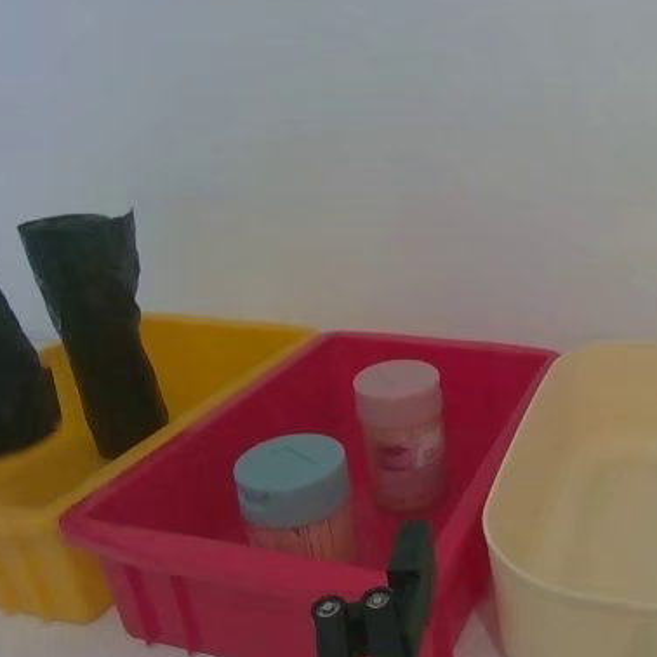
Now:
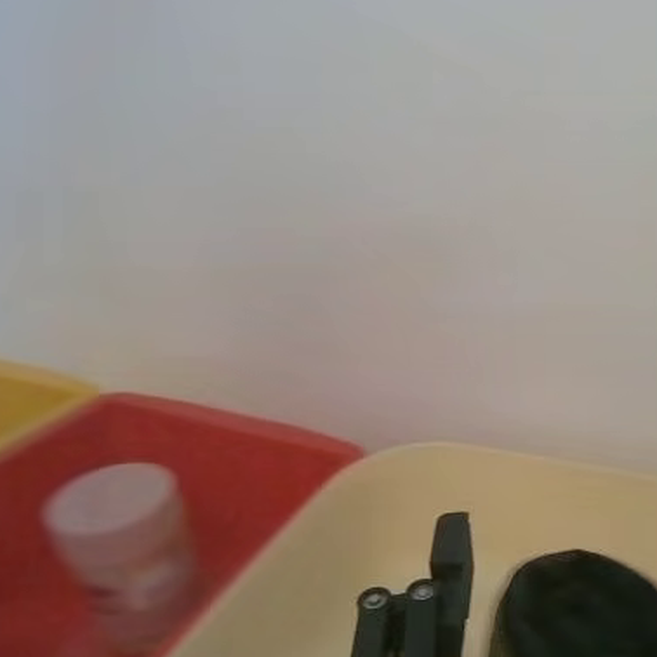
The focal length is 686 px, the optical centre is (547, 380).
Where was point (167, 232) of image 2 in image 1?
[257, 209]
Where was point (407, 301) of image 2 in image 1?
[487, 250]
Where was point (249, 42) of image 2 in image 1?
[349, 35]
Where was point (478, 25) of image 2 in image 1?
[559, 10]
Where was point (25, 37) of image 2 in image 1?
[130, 43]
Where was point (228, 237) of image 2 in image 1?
[318, 208]
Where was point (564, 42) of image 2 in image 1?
[632, 20]
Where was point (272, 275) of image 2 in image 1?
[359, 239]
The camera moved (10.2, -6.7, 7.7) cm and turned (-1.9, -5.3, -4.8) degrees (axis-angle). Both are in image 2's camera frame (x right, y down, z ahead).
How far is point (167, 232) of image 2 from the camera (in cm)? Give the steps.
In image 1: (257, 209)
Lens distortion: small
Without the rotation = (257, 209) rotated by (1.9, 5.3, 4.8) degrees = (342, 170)
Shift in x = 342 − 167 = 175 px
Pixels from centre = 342 − 547 = -205 px
Depth = (focal length × move right − pixels from centre × move ahead) ÷ shift = (686 × 10.2 − (-205) × 7.7) ÷ 175 = (6997.2 − (-1578.5)) ÷ 175 = 8575.7 ÷ 175 = 49.0 cm
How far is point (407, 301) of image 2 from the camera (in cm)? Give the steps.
In image 1: (487, 250)
Lens distortion: small
Without the rotation = (487, 250) rotated by (1.9, 5.3, 4.8) degrees = (562, 225)
Shift in x = 562 − 407 = 155 px
Pixels from centre = 562 − 547 = 15 px
Depth = (focal length × move right − pixels from centre × move ahead) ÷ shift = (686 × 10.2 − 15 × 7.7) ÷ 155 = (6997.2 − 115.5) ÷ 155 = 6881.7 ÷ 155 = 44.4 cm
